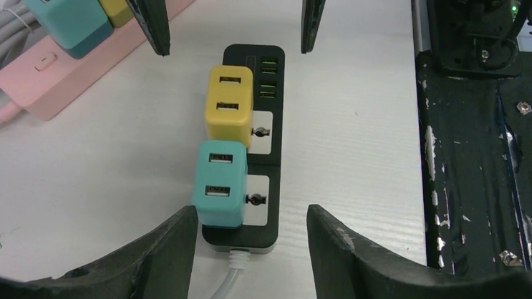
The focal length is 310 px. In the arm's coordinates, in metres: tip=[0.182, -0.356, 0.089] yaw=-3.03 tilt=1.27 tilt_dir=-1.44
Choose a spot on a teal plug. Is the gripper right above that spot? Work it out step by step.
Teal plug: pixel (73, 19)
Going straight down, the gripper lands at: (257, 230)
Error right in the picture ~ -0.128 m
Error up in the picture ~ 0.147 m
Picture right, in the arm's axes = (cos(yaw), sin(yaw)) = (cos(-3.03), sin(-3.03)) = (-0.994, -0.111)
Picture up, in the arm's axes = (-sin(yaw), cos(yaw)) = (0.111, -0.994)
Move = error right * picture right + error up * picture up = -0.128 * (-0.994, -0.111) + 0.147 * (0.111, -0.994) = (0.144, -0.132) m
Goal = tip + move = (0.182, -0.356) + (0.144, -0.132) = (0.326, -0.488) m
Distance to move = sqrt(0.144**2 + (-0.132)**2) = 0.195 m
Lined up (within 0.02 m)? 0.195 >= 0.02, so no
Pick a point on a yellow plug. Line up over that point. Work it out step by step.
Yellow plug: pixel (229, 107)
Going straight down, the gripper lands at: (257, 230)
Error right in the picture ~ -0.013 m
Error up in the picture ~ 0.063 m
Picture right, in the arm's axes = (cos(yaw), sin(yaw)) = (cos(-3.03), sin(-3.03)) = (-0.994, -0.111)
Picture up, in the arm's axes = (-sin(yaw), cos(yaw)) = (0.111, -0.994)
Move = error right * picture right + error up * picture up = -0.013 * (-0.994, -0.111) + 0.063 * (0.111, -0.994) = (0.020, -0.061) m
Goal = tip + move = (0.182, -0.356) + (0.020, -0.061) = (0.202, -0.417) m
Distance to move = sqrt(0.020**2 + (-0.061)**2) = 0.064 m
Lined up to begin with (within 0.02 m)? 0.064 >= 0.02, so no
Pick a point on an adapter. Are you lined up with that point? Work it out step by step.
Adapter: pixel (43, 80)
Going straight down, the gripper lands at: (257, 230)
Error right in the picture ~ -0.165 m
Error up in the picture ~ 0.118 m
Picture right, in the arm's axes = (cos(yaw), sin(yaw)) = (cos(-3.03), sin(-3.03)) = (-0.994, -0.111)
Picture up, in the arm's axes = (-sin(yaw), cos(yaw)) = (0.111, -0.994)
Move = error right * picture right + error up * picture up = -0.165 * (-0.994, -0.111) + 0.118 * (0.111, -0.994) = (0.177, -0.099) m
Goal = tip + move = (0.182, -0.356) + (0.177, -0.099) = (0.359, -0.455) m
Distance to move = sqrt(0.177**2 + (-0.099)**2) = 0.203 m
Lined up (within 0.02 m)? 0.203 >= 0.02, so no
